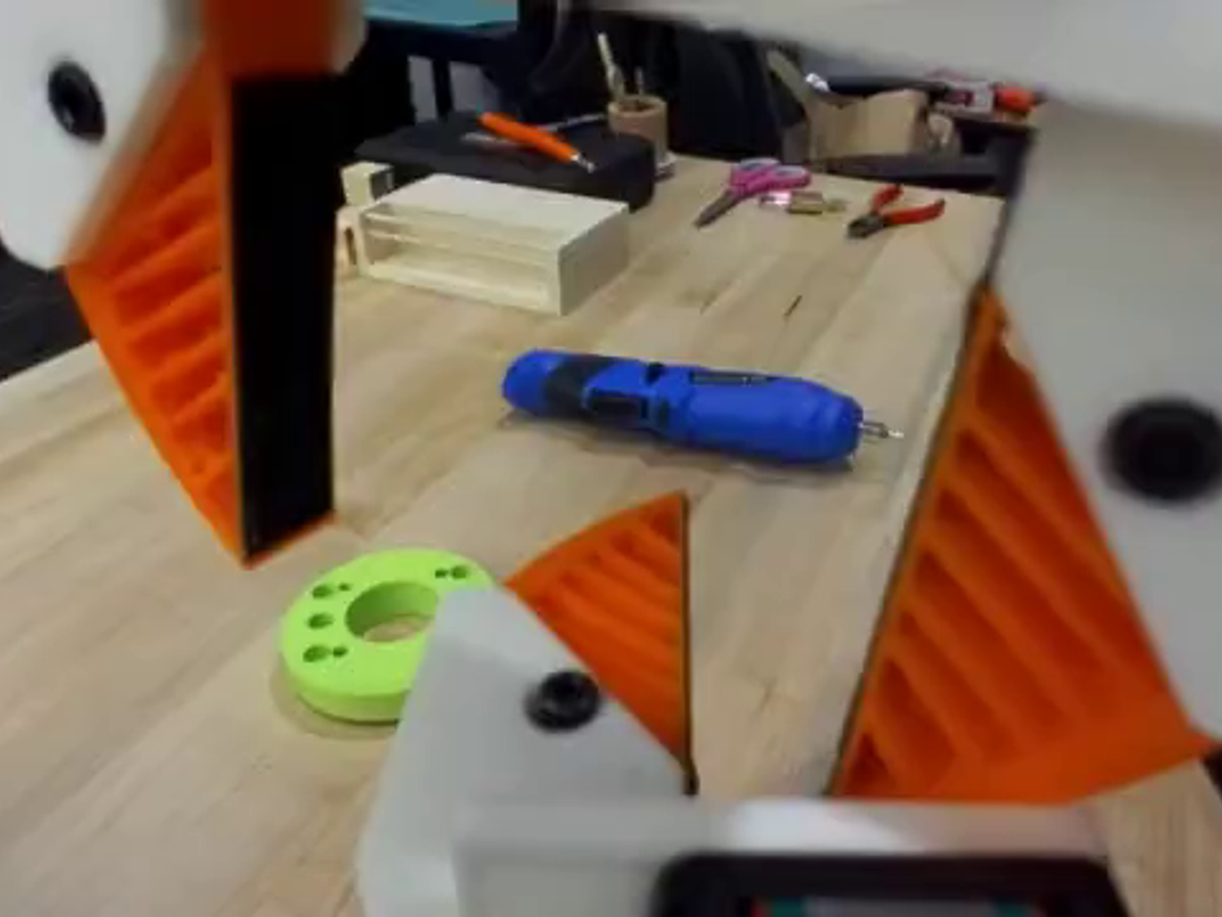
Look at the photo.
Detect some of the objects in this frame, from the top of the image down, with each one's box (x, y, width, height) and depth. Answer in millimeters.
wooden cup: [608, 94, 62, 66]; 922 mm
orange pen: [479, 112, 117, 61]; 805 mm
black case: [356, 112, 301, 97]; 842 mm
pink-handled scissors: [695, 158, 117, 69]; 933 mm
wooden box: [354, 176, 275, 140]; 706 mm
red-handled pliers: [848, 183, 99, 56]; 840 mm
blue electric screwdriver: [502, 349, 399, 115]; 494 mm
lime green plastic ring: [280, 550, 214, 173]; 369 mm

